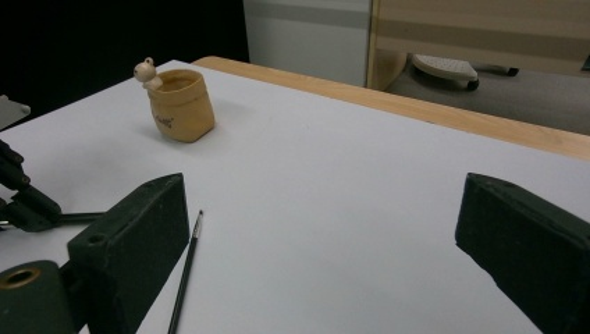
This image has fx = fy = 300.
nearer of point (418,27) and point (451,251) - Point (451,251)
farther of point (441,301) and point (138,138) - Point (138,138)
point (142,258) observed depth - 0.07 m
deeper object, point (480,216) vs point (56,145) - Point (56,145)
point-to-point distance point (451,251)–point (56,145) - 0.52 m
